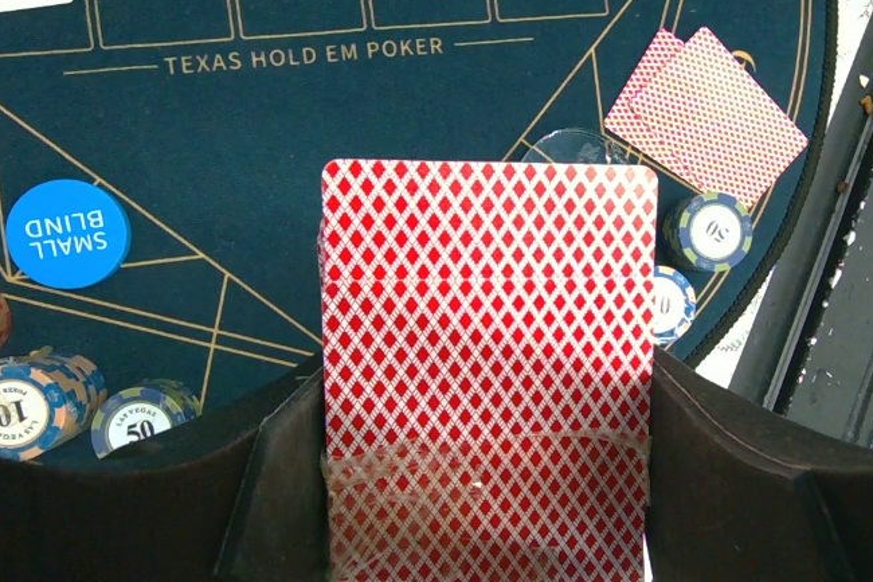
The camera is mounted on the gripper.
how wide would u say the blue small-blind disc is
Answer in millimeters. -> 52 millimeters
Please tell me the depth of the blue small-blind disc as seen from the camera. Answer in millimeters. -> 261 millimeters
